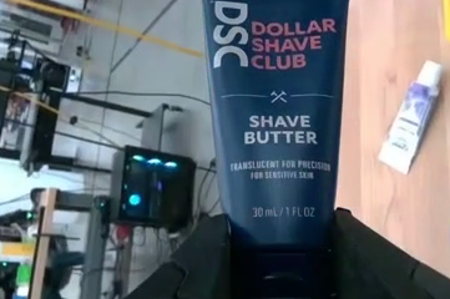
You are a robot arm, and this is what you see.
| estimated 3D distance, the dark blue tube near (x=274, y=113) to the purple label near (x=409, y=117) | 29.5 cm |
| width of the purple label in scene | 2.7 cm |
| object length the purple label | 10.1 cm |
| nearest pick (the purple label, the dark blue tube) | the dark blue tube |
